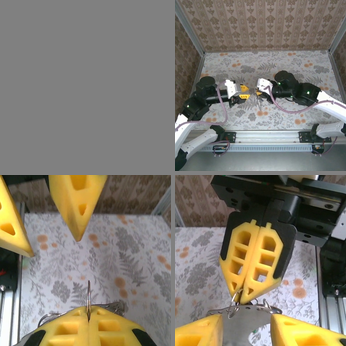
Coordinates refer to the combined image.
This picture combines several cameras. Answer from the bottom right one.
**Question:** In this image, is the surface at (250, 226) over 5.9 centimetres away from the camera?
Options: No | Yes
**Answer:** Yes

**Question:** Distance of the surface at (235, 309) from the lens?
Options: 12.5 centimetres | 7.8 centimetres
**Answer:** 12.5 centimetres

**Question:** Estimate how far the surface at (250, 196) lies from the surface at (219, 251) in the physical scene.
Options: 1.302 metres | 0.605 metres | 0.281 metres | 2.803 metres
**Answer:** 0.605 metres

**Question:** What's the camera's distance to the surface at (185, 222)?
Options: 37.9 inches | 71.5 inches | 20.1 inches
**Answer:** 37.9 inches

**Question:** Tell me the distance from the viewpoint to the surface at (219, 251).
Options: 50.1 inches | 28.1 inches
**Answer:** 28.1 inches

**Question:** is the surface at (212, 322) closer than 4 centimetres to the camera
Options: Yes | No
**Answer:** No

